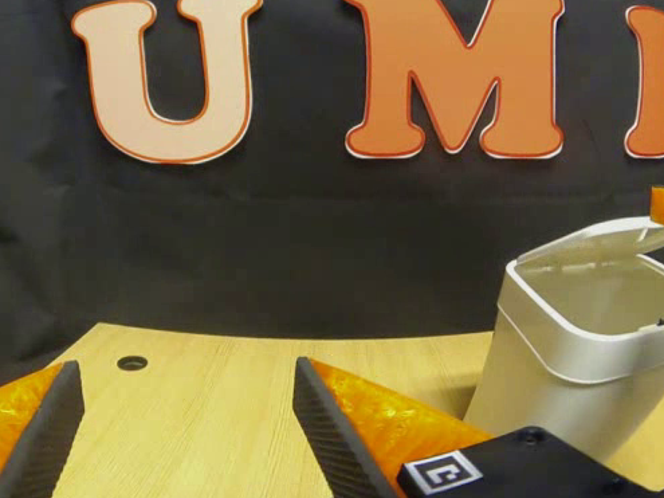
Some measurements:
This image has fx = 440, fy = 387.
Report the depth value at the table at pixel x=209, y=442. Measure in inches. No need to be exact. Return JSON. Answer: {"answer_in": 20}
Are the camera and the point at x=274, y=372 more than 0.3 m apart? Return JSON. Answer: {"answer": true}
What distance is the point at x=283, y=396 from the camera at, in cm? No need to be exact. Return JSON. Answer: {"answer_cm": 61}
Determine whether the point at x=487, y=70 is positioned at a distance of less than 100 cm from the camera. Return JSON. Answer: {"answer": true}
